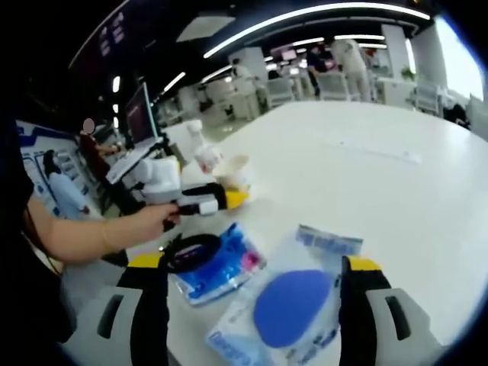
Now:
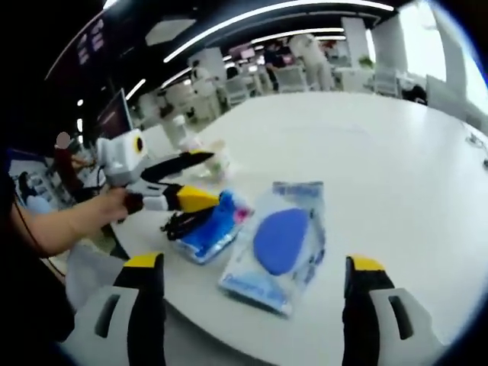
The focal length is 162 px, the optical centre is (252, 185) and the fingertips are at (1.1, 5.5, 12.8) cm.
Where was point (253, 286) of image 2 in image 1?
[240, 353]
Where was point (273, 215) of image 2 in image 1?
[288, 274]
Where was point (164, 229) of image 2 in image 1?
[163, 251]
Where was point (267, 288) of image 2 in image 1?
[255, 359]
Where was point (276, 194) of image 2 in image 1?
[300, 241]
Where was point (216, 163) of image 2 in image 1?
[232, 185]
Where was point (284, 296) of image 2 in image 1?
out of view
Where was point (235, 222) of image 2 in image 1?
[243, 267]
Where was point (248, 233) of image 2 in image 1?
[252, 290]
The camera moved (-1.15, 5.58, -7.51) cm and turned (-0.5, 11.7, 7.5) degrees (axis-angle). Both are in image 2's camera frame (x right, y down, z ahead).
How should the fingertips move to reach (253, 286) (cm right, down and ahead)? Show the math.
In image 1: (240, 353)
Lens distortion: too large to triangulate
Depth ≈ 17.6 cm
Right of the camera ≈ 0.2 cm
Down from the camera ≈ 12.8 cm
From the fingertips = (right, down, depth) - fingertips = (0.2, 12.8, 17.6) - (1.1, 5.5, 12.8) = (-0.9, 7.3, 4.8) cm
Between the fingers? no
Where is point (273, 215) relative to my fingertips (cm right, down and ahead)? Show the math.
In image 1: (288, 274)
Lens distortion: too large to triangulate
Depth ≈ 26.3 cm
Right of the camera = (x - centre x) · depth / focal length = (273 - 252) · 26.3 / 162 = 3.4 cm
Down from the camera = (y - centre y) · depth / focal length = (215 - 185) · 26.3 / 162 = 4.9 cm
From the fingertips = (right, down, depth) - fingertips = (3.4, 4.9, 26.3) - (1.1, 5.5, 12.8) = (2.3, -0.6, 13.5) cm
Between the fingers? no
